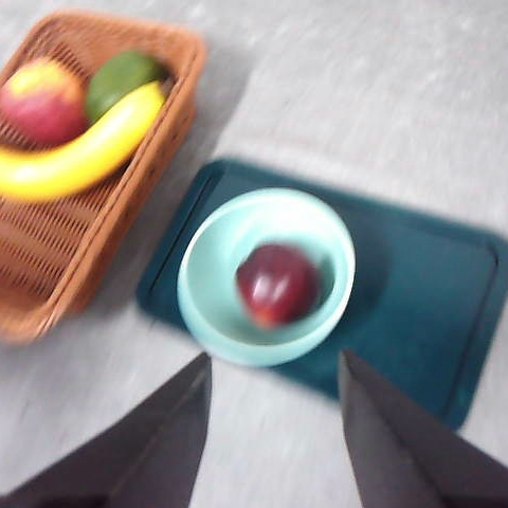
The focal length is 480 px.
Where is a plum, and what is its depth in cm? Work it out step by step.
Location: (277, 277)
Endpoints: (264, 245), (293, 319)
Size in the image = √((293 - 264)² + (319 - 245)²) = 79 px
True size ≈ 5.6 cm
Depth = focal length × true size / size in the image = 480 × 5.6 / 79 = 34.0 cm
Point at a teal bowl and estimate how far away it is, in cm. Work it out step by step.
Location: (287, 216)
Endpoints: (266, 189), (266, 365)
Size in the image = 365 - 189 = 176 px
True size ≈ 12.8 cm
Depth = focal length × true size / size in the image = 480 × 12.8 / 176 = 34.9 cm
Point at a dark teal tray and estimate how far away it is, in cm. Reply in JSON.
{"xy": [432, 279], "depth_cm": 35.0}
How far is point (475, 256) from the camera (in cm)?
34.9
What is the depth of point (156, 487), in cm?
8.2
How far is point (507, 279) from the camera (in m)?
0.336
